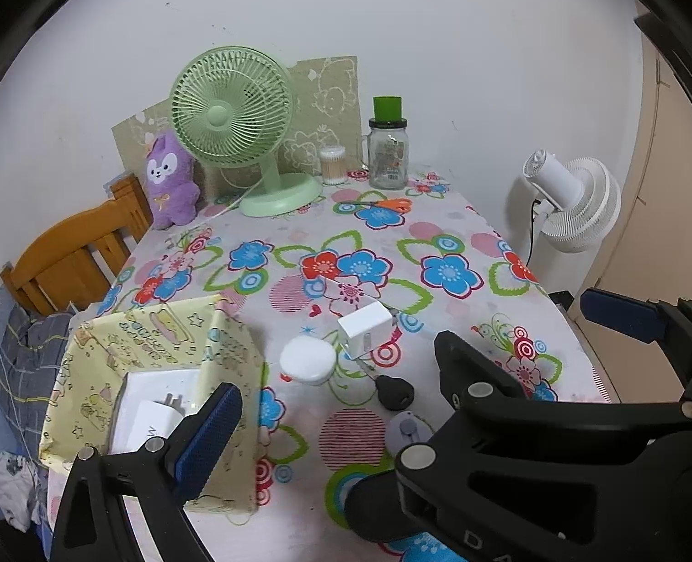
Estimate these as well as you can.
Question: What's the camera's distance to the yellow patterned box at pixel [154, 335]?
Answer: 21.6 cm.

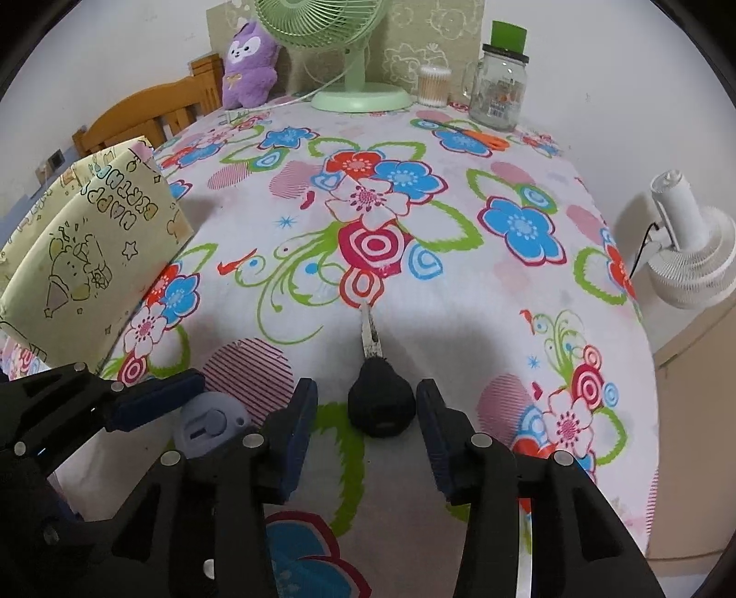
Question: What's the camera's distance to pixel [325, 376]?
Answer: 13.5 cm.

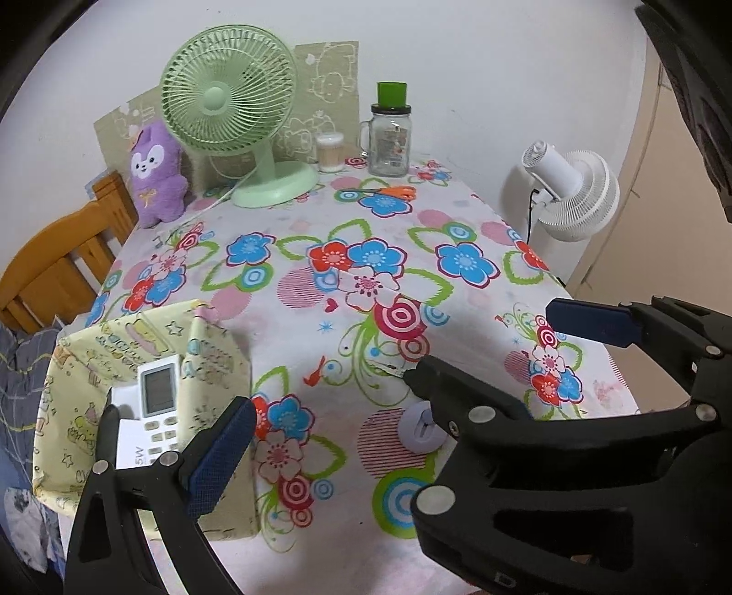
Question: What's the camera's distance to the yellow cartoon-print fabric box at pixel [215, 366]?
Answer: 16.4 cm.

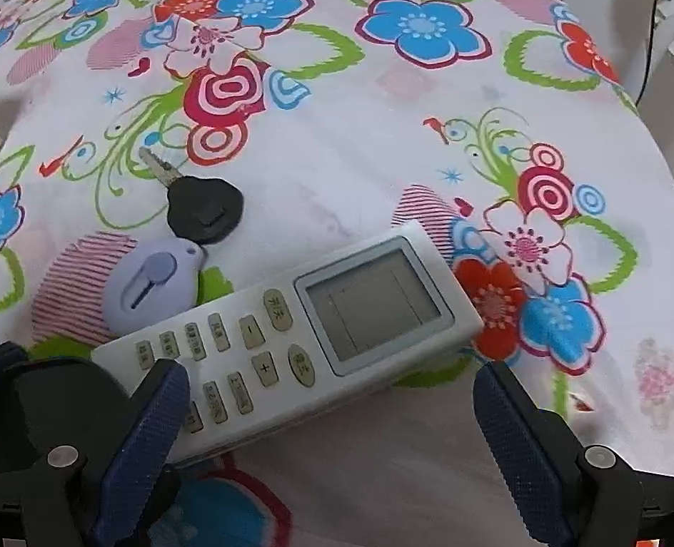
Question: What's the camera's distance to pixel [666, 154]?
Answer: 85.1 cm.

